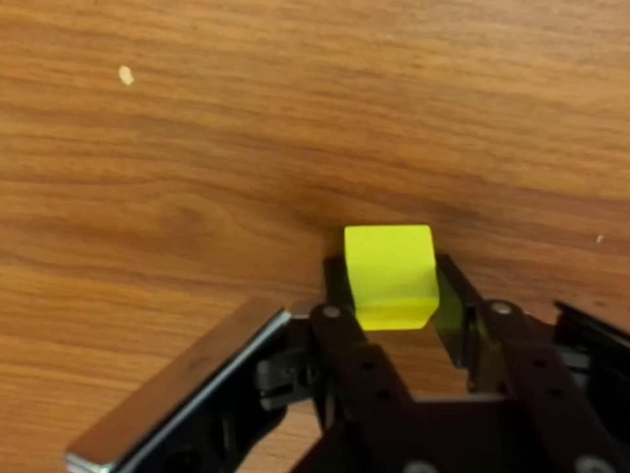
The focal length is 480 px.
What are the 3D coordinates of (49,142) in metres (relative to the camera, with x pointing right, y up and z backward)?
(-0.090, 0.032, -0.163)

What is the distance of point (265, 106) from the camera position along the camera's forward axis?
0.522ft

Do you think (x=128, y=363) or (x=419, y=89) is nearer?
(x=419, y=89)

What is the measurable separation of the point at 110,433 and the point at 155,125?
107 mm

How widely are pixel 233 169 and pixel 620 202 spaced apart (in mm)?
134

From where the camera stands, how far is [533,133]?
0.528ft

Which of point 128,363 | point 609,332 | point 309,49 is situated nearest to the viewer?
point 609,332

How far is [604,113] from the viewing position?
0.159m

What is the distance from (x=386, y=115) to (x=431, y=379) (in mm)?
102

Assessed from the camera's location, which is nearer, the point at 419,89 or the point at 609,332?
the point at 609,332

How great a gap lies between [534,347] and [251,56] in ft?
0.387

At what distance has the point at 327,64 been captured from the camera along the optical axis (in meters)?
0.155

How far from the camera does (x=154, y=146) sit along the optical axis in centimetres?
16.3

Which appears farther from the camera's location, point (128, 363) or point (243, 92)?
point (128, 363)

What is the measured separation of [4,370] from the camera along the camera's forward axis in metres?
0.187

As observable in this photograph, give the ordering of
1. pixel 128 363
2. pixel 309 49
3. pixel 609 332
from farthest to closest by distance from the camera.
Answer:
pixel 128 363 > pixel 309 49 > pixel 609 332

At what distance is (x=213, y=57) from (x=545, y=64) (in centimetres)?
10.6

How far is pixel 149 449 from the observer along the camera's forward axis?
0.081m

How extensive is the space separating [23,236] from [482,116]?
0.541 ft

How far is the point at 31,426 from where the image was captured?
0.195m

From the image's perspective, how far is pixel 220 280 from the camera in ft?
0.579

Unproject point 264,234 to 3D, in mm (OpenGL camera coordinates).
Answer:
(-18, 1, -172)

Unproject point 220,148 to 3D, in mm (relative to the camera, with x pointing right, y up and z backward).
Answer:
(-32, 30, -163)
